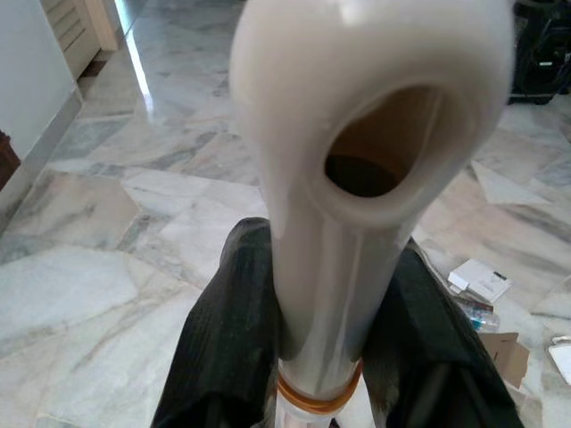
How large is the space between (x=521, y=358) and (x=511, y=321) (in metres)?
0.17

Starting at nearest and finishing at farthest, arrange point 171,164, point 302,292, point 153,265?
point 302,292 → point 153,265 → point 171,164

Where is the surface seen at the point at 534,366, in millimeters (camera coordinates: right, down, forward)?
(555, 347, 821)

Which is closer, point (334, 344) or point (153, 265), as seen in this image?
point (334, 344)

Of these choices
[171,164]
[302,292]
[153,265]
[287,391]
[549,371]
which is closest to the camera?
[302,292]

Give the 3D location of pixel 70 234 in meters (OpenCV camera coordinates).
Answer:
(-0.656, 0.065, 1.095)

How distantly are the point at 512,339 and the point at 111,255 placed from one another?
1024mm

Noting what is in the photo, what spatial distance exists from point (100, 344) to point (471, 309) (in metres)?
0.88

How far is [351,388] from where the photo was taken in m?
0.09

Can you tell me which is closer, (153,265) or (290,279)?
(290,279)

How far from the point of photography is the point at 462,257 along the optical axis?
1.03 metres

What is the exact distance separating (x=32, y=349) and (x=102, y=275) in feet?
0.73

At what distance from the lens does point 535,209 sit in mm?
1191

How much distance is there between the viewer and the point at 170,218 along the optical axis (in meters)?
1.14

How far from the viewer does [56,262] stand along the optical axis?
1015 millimetres

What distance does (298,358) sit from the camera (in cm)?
7.6

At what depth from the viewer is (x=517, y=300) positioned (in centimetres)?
93.8

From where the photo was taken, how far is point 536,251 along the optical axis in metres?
1.05

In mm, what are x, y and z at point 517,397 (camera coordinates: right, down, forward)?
(484, 393, 772)

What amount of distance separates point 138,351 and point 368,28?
93.4 centimetres

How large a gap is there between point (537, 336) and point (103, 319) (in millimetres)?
1052

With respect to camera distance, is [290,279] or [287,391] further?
[287,391]

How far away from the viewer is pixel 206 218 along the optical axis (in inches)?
44.82
